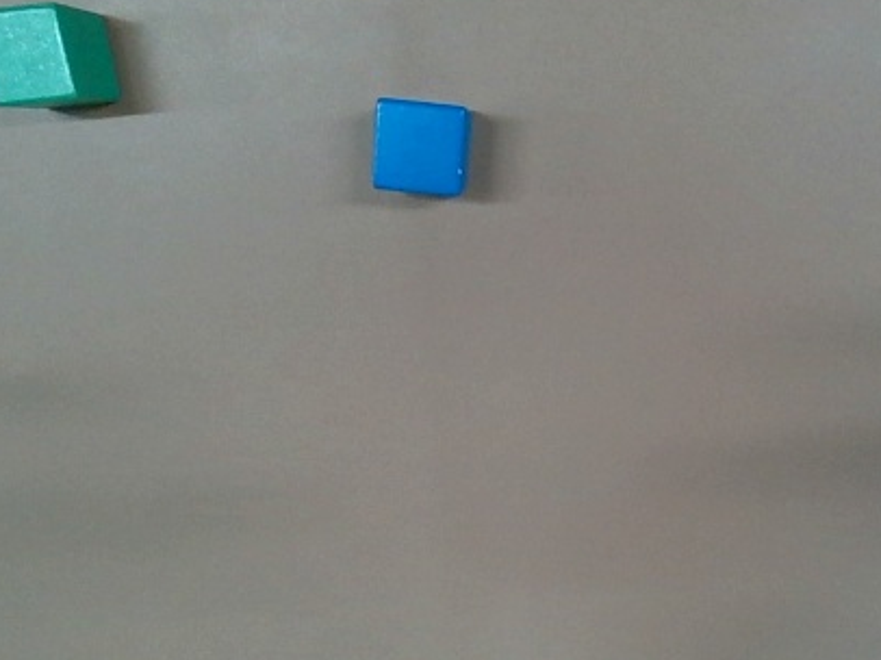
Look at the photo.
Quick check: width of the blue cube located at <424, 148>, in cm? 5.3
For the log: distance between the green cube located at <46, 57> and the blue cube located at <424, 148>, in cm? 21.0
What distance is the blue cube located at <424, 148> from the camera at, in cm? 46.2
